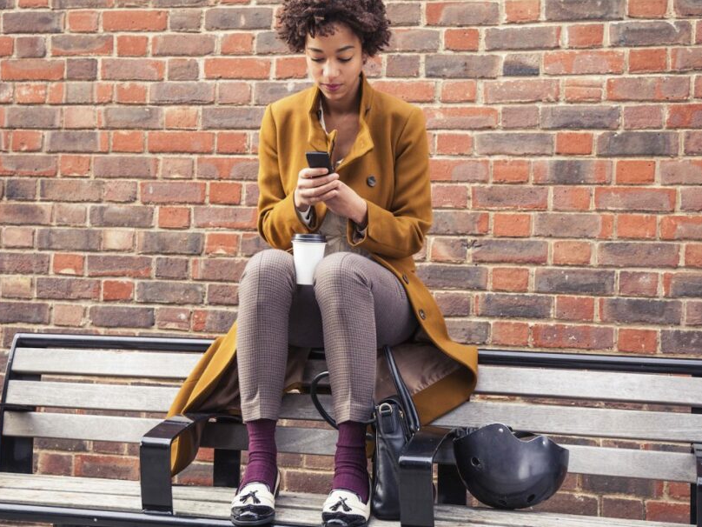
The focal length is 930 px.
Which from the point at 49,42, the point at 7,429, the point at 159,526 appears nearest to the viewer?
the point at 159,526

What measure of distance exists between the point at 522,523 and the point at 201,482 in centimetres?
166

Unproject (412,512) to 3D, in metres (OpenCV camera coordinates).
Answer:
(0.14, 0.55, 2.08)

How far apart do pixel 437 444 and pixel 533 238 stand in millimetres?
1297

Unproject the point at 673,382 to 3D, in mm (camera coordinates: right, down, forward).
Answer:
(852, 313, 2486)

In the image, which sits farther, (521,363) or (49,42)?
(49,42)

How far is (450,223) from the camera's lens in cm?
332

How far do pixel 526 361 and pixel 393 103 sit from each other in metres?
0.81

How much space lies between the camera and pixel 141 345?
9.30 feet

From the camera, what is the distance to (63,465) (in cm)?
353

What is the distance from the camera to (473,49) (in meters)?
3.30

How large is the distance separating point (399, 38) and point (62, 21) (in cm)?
132

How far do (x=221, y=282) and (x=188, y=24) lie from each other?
0.98 m

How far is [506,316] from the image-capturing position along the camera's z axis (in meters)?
3.27

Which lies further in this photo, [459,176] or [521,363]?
[459,176]

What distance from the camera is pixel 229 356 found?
2.50 m

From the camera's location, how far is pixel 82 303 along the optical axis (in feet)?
11.7

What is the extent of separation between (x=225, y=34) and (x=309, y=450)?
65.5 inches

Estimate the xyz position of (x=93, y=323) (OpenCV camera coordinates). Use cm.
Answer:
(-99, 23, 355)

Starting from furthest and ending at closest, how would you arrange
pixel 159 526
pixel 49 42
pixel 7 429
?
pixel 49 42 > pixel 7 429 > pixel 159 526

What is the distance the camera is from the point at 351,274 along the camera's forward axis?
7.33 ft

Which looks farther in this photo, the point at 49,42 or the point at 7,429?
the point at 49,42

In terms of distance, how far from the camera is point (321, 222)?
2.53m
